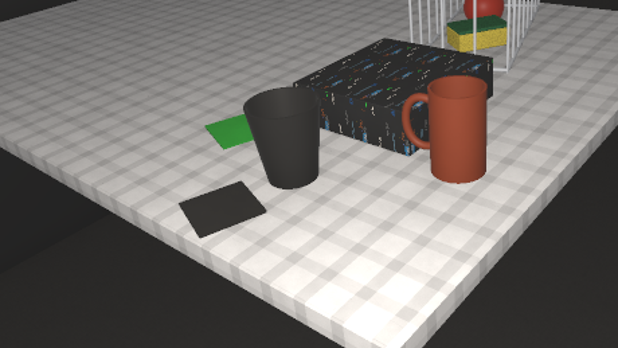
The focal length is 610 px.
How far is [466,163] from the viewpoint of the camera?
0.666m

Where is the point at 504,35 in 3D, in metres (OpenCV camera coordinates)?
(0.343, -0.243, 1.024)

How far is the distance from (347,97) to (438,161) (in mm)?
162

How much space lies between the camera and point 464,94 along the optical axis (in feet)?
2.254

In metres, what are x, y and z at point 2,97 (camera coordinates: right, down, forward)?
(-0.537, -0.137, 1.109)

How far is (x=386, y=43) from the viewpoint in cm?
93.5

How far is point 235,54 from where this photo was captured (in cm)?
116.2

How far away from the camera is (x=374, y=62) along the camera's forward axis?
872 mm

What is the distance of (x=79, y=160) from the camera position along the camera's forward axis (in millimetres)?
856

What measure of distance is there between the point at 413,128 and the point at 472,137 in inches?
3.90

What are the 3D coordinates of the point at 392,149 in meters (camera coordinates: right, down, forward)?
(0.107, -0.031, 0.762)

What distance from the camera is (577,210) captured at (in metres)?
1.666

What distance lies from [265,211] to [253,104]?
13.0 cm

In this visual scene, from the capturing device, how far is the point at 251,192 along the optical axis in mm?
717

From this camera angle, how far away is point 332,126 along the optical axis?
2.710ft

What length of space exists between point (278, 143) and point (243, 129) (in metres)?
0.202
